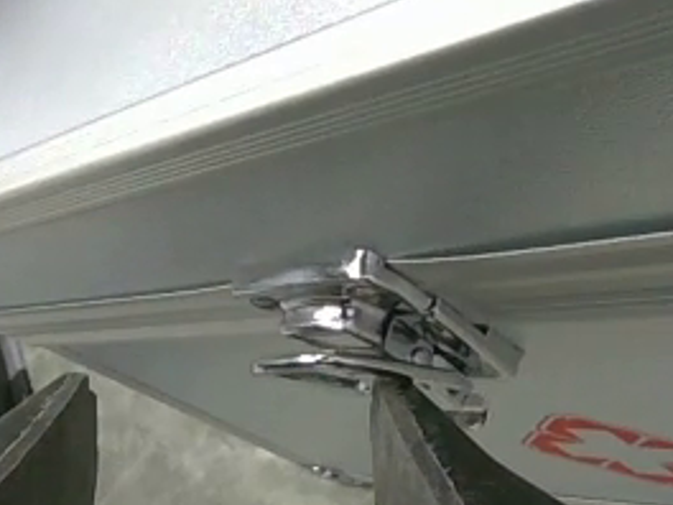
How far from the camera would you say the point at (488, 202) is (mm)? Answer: 114 millimetres
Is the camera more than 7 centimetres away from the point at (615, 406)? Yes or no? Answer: Yes
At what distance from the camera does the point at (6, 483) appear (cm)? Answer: 9.7 centimetres
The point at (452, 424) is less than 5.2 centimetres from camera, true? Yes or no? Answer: No
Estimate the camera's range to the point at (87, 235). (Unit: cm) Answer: 15.9 centimetres
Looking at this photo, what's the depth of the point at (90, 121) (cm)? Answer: 14.3 centimetres
